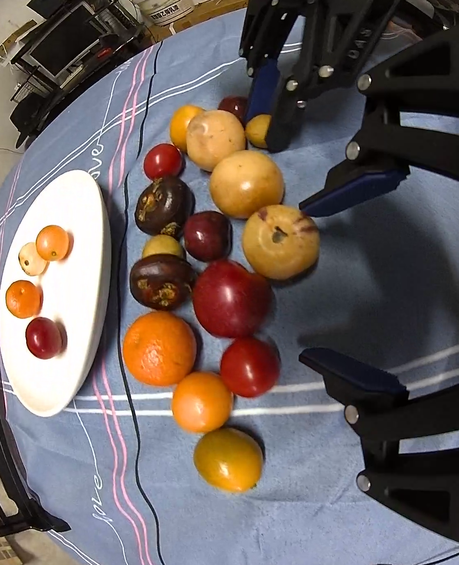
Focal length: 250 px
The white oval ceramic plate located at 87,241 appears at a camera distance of 20.9 cm.
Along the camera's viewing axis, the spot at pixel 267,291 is 12.4 cm out.
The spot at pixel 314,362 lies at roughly 9.8 cm from the camera.
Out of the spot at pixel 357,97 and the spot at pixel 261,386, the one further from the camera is the spot at pixel 357,97.
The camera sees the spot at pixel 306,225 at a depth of 11.7 cm.
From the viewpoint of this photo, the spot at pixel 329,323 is 12.7 cm away.
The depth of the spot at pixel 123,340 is 17.6 cm.
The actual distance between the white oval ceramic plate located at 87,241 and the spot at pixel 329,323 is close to 21.3 cm.
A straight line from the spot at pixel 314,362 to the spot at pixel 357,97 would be 19.7 cm long.
